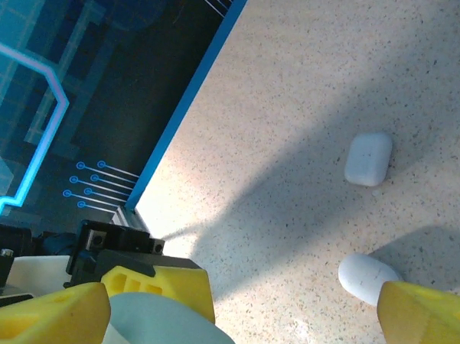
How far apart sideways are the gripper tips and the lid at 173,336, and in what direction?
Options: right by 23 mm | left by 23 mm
left by 23 mm
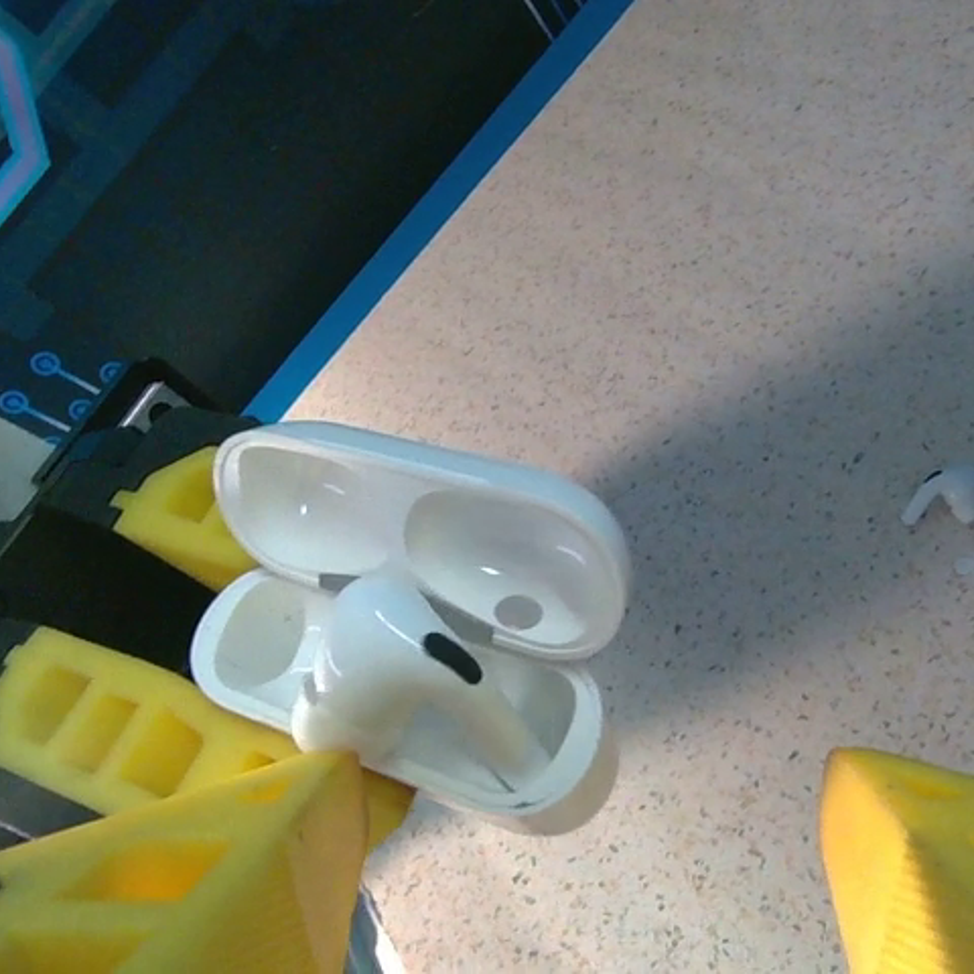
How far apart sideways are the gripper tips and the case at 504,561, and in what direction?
left by 11 mm
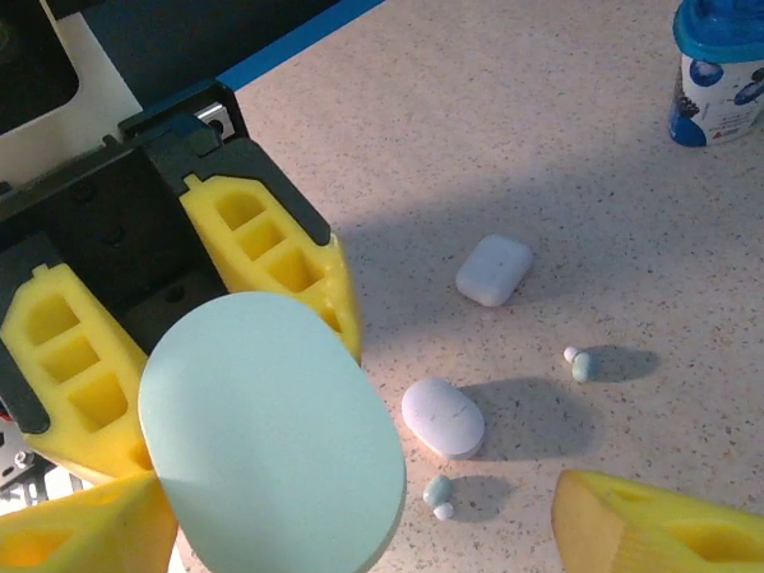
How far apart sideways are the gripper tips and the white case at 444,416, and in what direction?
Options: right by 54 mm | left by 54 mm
right by 54 mm
